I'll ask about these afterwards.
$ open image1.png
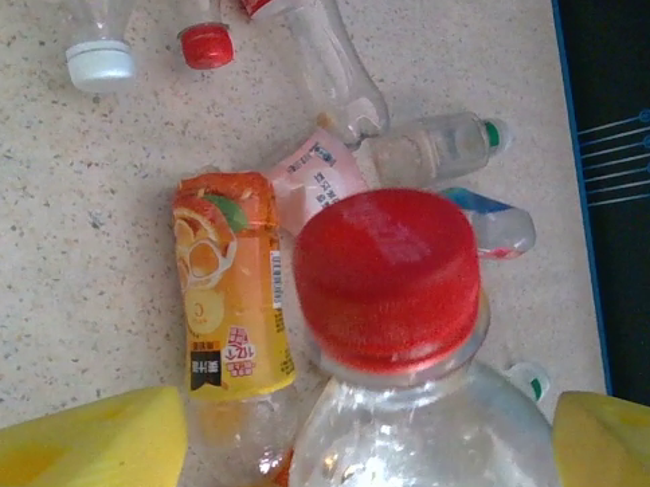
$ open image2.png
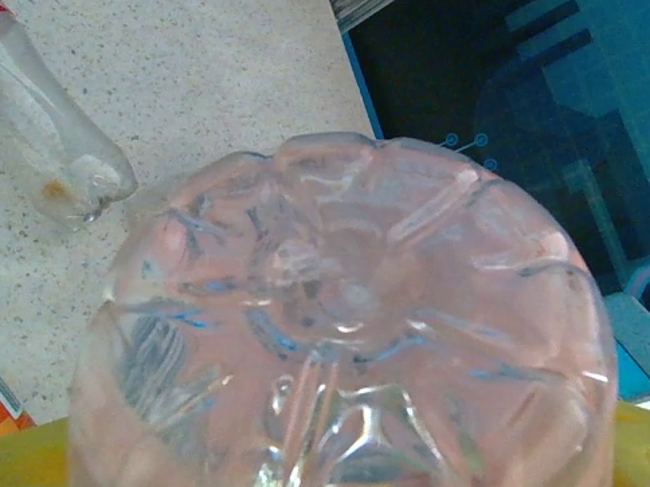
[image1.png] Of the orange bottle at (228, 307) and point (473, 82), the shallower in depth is the orange bottle at (228, 307).
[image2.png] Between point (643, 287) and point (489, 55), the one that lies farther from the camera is point (489, 55).
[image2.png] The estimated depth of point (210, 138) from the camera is 18.7 inches.
